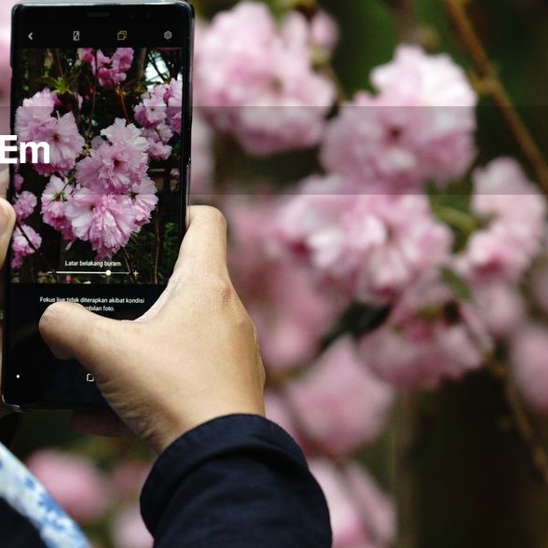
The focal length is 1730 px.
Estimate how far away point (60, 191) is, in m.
0.682
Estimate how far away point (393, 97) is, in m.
0.815
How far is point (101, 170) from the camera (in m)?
0.671
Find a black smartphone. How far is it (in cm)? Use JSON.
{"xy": [94, 174], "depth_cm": 67.4}
